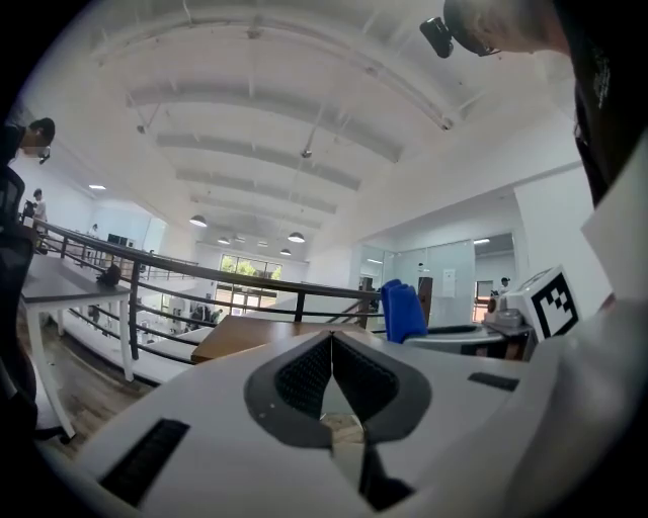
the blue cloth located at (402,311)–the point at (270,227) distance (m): 6.8
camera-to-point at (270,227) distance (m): 6.3
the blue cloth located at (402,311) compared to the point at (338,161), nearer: blue cloth located at (402,311)
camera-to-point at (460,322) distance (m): 2.6
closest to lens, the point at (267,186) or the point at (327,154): point at (327,154)
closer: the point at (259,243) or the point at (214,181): point at (214,181)
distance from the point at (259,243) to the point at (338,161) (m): 4.7
